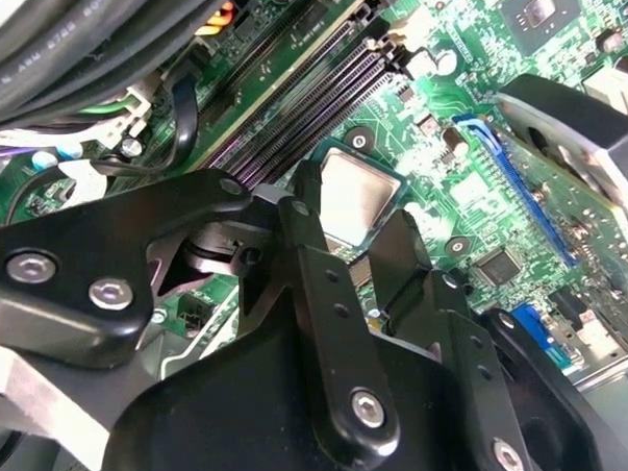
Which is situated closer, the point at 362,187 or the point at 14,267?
the point at 14,267

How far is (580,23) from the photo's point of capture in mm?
136

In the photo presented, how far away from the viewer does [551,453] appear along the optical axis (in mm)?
91

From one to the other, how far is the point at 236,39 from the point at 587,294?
0.22 m

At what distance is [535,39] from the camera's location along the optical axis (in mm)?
137

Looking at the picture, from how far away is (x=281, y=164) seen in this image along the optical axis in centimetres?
14.9

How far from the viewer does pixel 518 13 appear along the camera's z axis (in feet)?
0.43

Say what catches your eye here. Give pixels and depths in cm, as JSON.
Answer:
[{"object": "cpu", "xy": [355, 192], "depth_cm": 15.6}, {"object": "green motherboard", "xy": [478, 163], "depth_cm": 16.6}]

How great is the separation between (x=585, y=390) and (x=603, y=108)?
0.17 meters

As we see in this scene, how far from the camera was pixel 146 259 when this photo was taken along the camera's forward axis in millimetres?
78

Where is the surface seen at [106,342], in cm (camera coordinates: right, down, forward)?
(-3.2, 1.7, 6.4)

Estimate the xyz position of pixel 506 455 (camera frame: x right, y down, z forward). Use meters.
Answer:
(0.033, 0.038, 0.070)

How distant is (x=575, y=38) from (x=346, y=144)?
87mm

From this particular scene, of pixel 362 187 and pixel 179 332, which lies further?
pixel 179 332

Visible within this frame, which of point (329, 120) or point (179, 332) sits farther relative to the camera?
point (179, 332)

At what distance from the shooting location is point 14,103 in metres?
0.07

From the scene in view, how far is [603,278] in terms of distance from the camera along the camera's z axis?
0.16 m

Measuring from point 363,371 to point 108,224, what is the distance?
5.6cm
